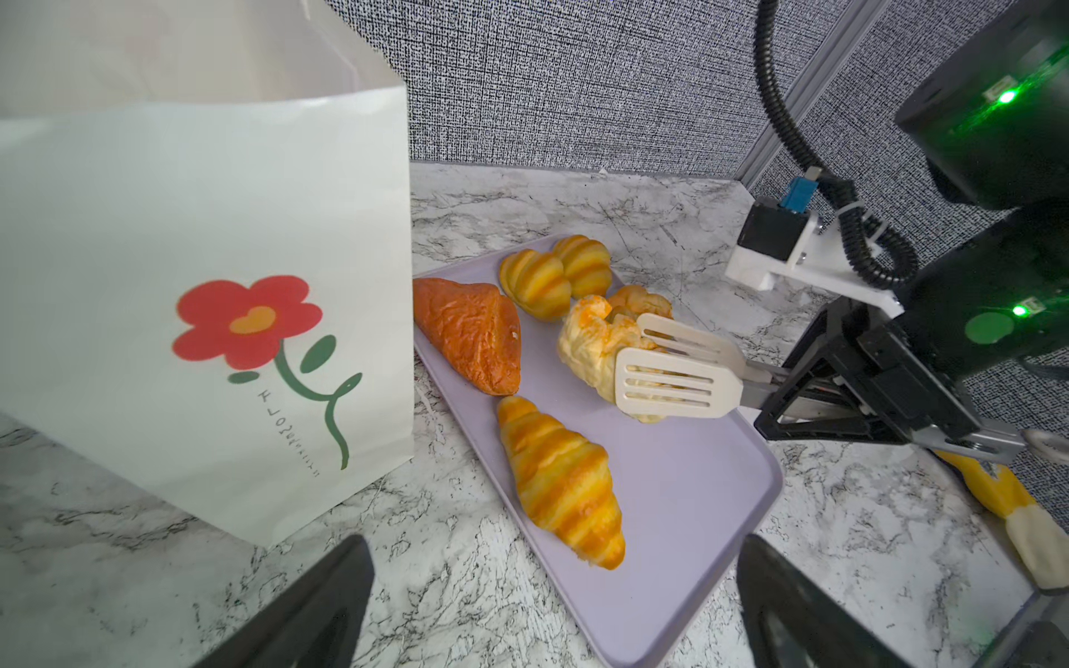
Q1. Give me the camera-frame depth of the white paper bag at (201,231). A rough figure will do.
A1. 9 cm

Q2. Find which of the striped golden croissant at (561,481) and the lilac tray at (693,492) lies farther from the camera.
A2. the lilac tray

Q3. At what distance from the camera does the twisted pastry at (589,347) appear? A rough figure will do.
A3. 29 cm

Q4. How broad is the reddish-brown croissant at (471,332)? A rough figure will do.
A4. 9 cm

